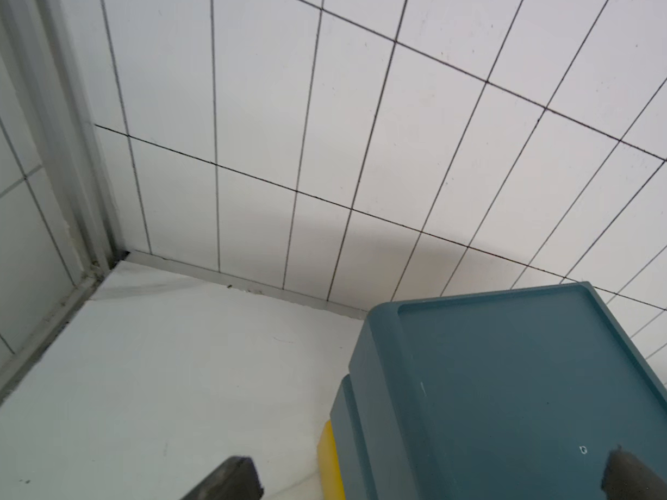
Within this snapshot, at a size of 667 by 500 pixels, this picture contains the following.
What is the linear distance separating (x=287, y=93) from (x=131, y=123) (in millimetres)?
155

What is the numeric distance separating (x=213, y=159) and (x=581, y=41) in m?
0.340

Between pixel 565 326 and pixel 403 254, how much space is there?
21.1cm

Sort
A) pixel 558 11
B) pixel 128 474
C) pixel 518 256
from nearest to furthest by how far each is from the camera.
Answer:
pixel 558 11, pixel 128 474, pixel 518 256

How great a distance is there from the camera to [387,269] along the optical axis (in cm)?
43.6

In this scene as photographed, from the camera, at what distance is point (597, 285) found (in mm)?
392

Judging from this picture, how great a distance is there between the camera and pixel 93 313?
1.415ft

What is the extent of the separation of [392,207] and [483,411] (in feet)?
0.768

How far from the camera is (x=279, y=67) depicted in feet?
1.055

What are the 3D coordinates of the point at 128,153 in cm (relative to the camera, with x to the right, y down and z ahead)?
(-19.2, -8.7, 41.4)

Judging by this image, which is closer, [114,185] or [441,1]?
[441,1]

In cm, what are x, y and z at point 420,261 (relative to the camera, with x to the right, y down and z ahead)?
(10.5, 1.3, 41.9)

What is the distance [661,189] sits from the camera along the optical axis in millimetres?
302

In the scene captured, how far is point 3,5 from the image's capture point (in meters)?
0.315

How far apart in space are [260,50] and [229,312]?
0.859ft

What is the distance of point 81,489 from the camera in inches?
12.88

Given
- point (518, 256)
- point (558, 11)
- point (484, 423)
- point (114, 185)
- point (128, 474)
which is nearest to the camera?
point (484, 423)

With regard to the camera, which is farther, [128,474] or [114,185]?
[114,185]

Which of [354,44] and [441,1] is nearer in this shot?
[441,1]

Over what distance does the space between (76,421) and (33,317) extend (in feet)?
0.408

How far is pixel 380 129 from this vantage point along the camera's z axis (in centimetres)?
33.2

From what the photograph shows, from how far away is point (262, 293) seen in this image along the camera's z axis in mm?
481

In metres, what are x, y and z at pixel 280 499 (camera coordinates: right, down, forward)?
(-0.043, 0.204, 0.330)
